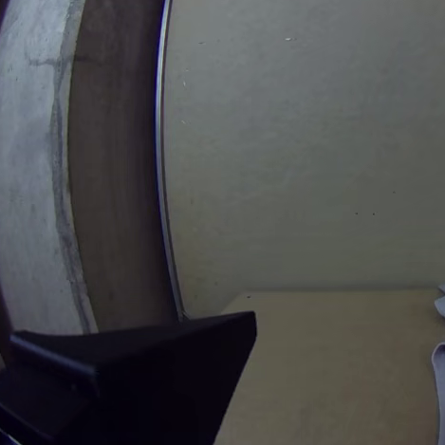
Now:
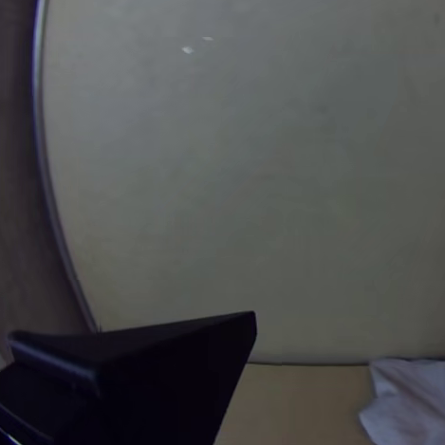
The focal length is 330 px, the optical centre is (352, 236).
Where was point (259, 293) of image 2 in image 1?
[338, 215]
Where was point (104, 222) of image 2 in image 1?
[207, 162]
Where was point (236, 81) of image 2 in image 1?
[323, 53]
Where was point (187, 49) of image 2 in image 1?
[287, 35]
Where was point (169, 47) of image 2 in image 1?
[273, 34]
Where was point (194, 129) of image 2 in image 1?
[293, 85]
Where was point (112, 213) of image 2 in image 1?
[216, 152]
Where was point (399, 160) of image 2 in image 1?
[441, 100]
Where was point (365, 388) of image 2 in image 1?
[436, 301]
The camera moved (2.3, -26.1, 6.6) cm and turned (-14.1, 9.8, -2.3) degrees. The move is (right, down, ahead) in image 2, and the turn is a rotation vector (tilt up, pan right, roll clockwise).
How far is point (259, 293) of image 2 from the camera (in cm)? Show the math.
Same point in image 1: (338, 215)
Lens distortion: small
Without the rotation = (338, 215) rotated by (14.1, -9.8, 2.3) degrees = (281, 127)
Shift in y = 127 − 293 = -166 px
Pixels from centre = 127 − 236 = -109 px
Depth = (focal length × move down − pixels from centre × move ahead) ÷ shift = (330 × (-26.1) − (-109) × 6.6) ÷ (-166) = (-8613 − (-719.4)) ÷ (-166) = -7893.6 ÷ (-166) = 47.6 cm
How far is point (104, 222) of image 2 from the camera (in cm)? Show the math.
Same point in image 1: (207, 162)
Lens distortion: too large to triangulate
Depth by eye ≈ 39.7 cm
